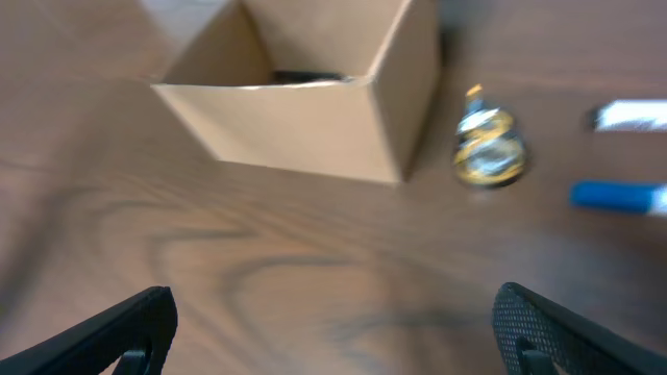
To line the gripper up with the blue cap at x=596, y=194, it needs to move 154 mm to the right.
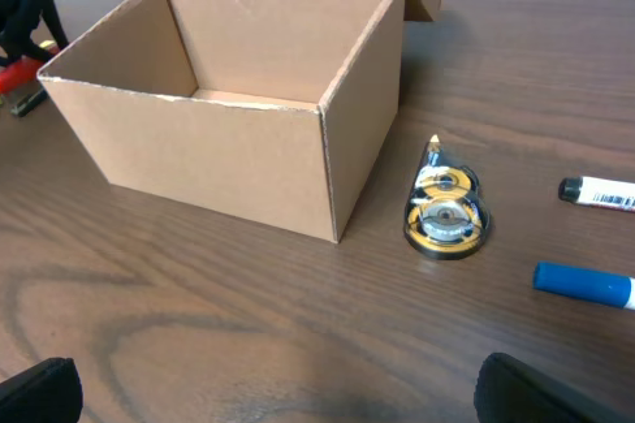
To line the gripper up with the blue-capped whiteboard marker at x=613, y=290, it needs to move 162 mm to the right.
